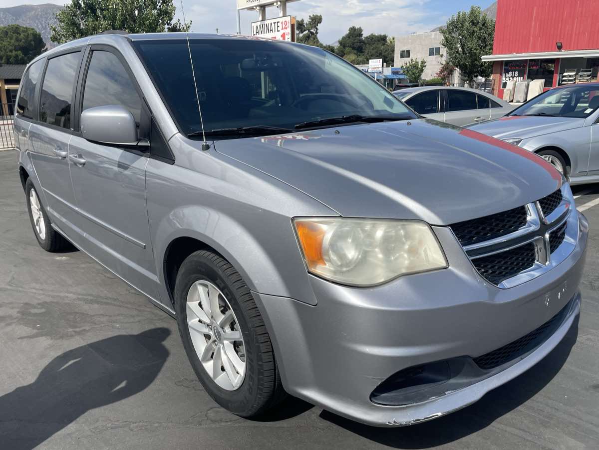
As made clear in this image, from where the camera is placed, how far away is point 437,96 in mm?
9039

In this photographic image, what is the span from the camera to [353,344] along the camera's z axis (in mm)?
1824

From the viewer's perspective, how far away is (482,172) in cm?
227

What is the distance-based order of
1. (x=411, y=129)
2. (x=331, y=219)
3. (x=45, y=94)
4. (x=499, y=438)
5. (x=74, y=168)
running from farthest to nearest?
(x=45, y=94), (x=74, y=168), (x=411, y=129), (x=499, y=438), (x=331, y=219)

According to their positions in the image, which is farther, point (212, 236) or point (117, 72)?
point (117, 72)

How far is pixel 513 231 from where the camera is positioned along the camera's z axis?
2.11 meters

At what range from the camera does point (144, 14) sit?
3444 cm

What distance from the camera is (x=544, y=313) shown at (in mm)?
2152

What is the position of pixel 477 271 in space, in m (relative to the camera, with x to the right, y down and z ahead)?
(0.67, 0.17, 1.94)

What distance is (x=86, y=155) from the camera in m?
3.27

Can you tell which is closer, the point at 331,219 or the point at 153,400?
the point at 331,219

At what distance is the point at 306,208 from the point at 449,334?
692 millimetres

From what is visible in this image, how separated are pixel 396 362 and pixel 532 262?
0.81m

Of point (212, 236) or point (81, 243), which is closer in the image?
point (212, 236)

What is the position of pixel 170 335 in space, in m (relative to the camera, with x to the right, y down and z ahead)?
(-0.83, 0.71, 3.28)

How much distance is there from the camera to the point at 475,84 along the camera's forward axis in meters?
44.6

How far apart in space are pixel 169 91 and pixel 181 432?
1.71 m

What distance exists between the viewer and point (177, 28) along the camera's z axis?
37812mm

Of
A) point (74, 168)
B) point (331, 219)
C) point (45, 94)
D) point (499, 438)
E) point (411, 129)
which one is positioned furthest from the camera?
point (45, 94)

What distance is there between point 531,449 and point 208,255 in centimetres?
161

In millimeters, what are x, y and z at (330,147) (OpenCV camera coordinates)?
(148, -366, 2430)

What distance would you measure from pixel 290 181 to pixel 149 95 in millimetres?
1115

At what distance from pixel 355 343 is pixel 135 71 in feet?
6.40
